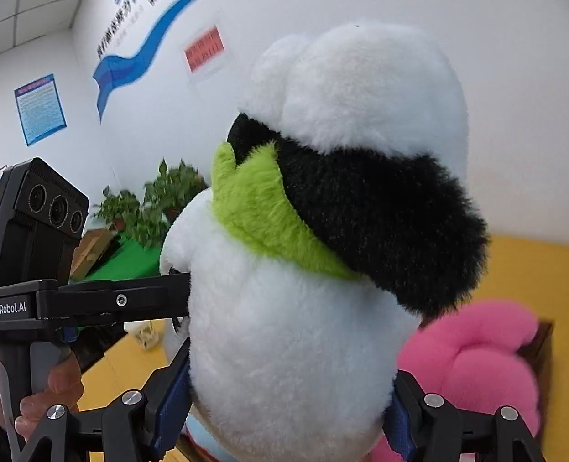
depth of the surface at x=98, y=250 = 133.2 cm
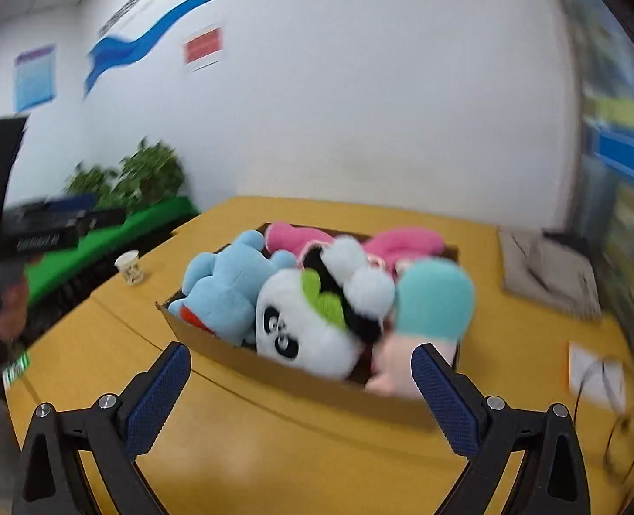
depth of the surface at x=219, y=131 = 97.7 cm
